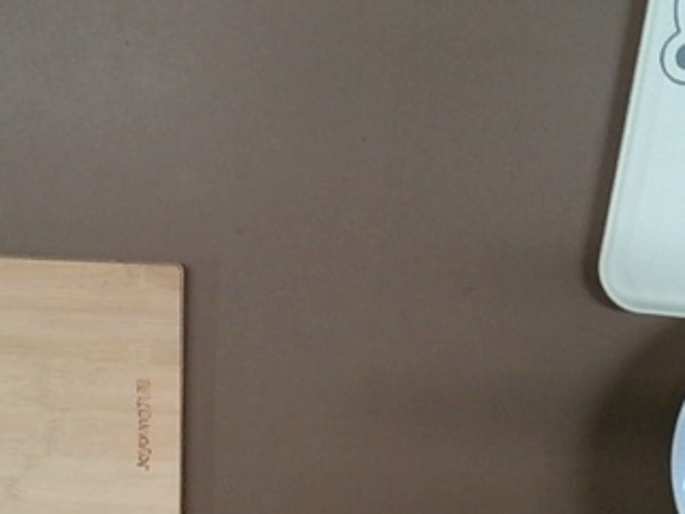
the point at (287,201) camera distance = 58.3 cm
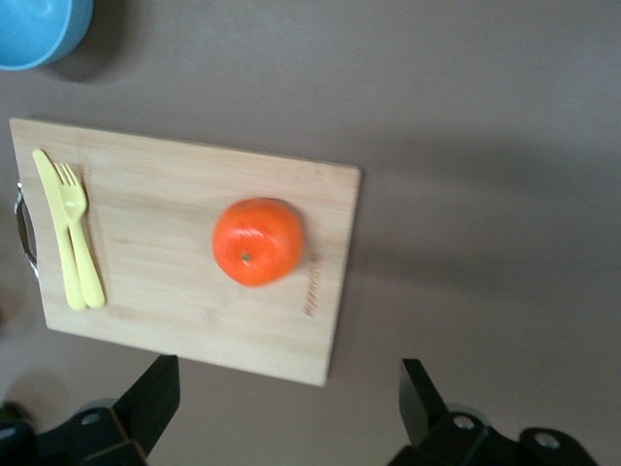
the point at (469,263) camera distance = 34.9 cm
